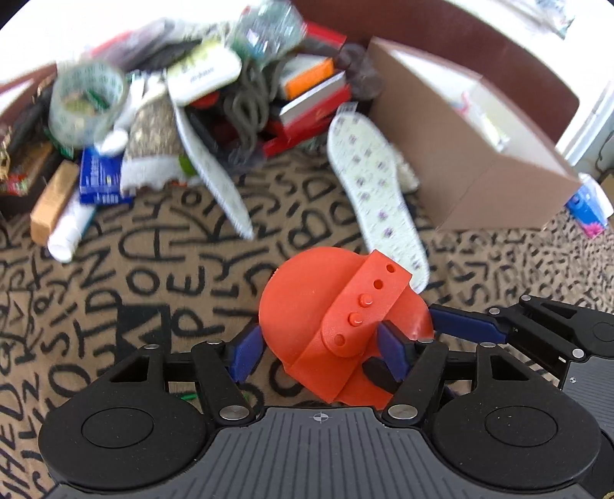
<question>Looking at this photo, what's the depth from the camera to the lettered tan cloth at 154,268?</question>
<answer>20.4 cm</answer>
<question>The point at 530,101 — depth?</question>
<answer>48.1 cm</answer>
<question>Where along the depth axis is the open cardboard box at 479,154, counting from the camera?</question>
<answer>22.0 cm</answer>
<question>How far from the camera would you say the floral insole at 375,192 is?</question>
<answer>27.7 cm</answer>
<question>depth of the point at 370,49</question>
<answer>35.1 cm</answer>
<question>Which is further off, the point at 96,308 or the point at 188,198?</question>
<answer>the point at 188,198</answer>
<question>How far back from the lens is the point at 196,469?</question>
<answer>4.0 cm</answer>
